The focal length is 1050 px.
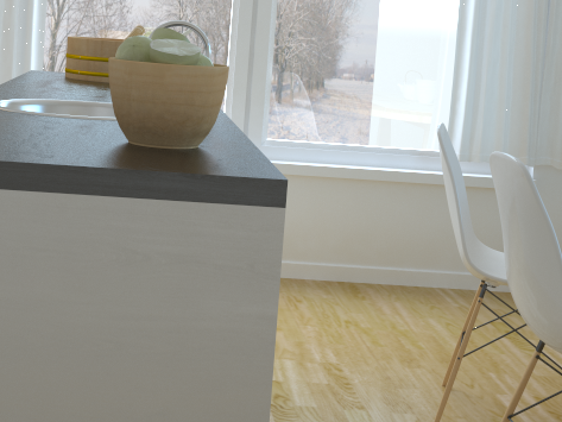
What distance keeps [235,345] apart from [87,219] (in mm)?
275

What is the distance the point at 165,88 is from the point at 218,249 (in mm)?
317

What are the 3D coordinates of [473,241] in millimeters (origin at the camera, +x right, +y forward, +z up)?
(631, 3612, -95)

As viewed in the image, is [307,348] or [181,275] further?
[307,348]

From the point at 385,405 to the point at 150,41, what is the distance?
2.04 metres

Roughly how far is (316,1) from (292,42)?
0.22m

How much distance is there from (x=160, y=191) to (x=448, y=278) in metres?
3.83

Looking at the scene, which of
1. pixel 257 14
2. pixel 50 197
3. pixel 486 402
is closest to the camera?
pixel 50 197

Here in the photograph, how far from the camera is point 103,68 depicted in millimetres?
3359

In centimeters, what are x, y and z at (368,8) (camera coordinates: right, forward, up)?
(42, 499, 96)

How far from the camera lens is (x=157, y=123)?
5.55 ft

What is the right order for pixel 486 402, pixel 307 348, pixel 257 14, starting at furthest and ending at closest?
pixel 257 14, pixel 307 348, pixel 486 402

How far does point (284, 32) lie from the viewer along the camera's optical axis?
4956mm

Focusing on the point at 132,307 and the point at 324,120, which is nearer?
the point at 132,307

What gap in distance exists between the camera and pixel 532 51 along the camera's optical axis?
4.90 metres

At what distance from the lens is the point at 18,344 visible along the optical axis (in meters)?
1.48

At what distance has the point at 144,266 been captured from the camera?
148 cm

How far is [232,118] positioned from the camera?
16.3ft

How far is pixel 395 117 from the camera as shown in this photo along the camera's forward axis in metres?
5.10

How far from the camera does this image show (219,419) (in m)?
1.54

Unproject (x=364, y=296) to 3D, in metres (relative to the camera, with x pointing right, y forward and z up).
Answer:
(0.36, 4.86, -0.37)

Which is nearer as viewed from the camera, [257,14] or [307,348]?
[307,348]

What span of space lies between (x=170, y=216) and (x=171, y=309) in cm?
13
